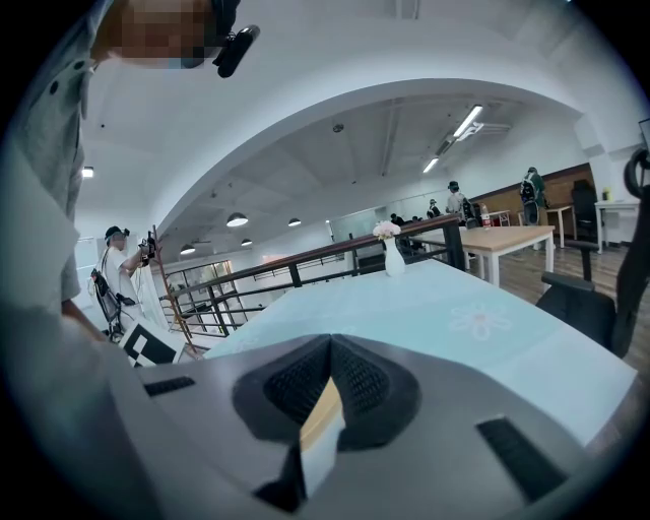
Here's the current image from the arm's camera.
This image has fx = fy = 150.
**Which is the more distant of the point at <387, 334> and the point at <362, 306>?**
the point at <362, 306>

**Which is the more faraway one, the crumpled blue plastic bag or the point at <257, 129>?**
can't see any crumpled blue plastic bag

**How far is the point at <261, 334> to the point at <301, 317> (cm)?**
16.7cm

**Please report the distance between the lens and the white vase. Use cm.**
75.7cm

